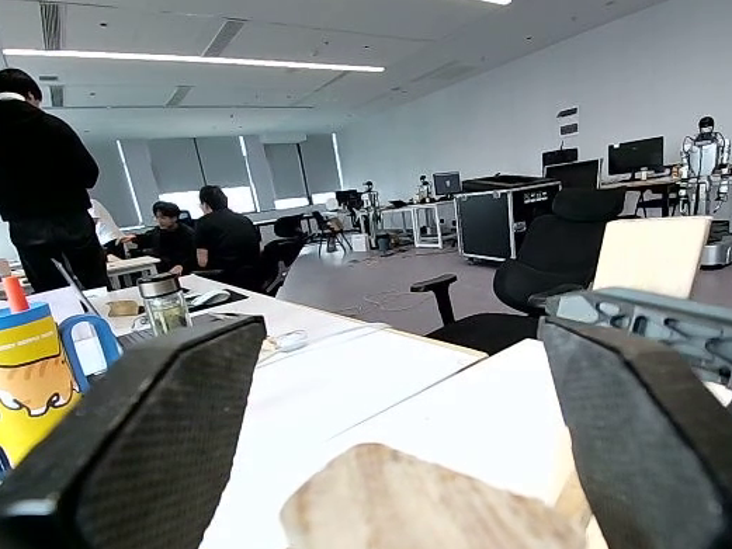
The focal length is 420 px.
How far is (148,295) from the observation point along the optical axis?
30.34 inches

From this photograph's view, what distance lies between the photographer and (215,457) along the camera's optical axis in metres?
0.08

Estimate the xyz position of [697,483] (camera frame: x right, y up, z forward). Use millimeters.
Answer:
(39, -25, 46)

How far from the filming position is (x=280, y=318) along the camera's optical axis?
107.5cm

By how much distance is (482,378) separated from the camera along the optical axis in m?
0.57

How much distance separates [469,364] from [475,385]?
0.231 feet

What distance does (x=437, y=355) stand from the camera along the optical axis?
0.67m

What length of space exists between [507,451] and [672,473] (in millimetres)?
399

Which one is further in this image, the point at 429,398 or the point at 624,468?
the point at 429,398

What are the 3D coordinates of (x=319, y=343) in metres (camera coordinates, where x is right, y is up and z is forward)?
(-0.090, -0.136, 0.831)

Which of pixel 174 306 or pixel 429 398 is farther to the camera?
pixel 174 306

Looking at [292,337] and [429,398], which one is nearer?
[429,398]

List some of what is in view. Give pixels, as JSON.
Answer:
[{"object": "black equipment case", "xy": [500, 221]}]

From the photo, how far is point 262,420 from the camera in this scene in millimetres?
564

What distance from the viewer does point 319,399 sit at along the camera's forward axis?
0.59 metres

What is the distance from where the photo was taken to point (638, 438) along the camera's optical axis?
0.06 m

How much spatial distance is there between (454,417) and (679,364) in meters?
0.45

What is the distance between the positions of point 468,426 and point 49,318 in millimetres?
468
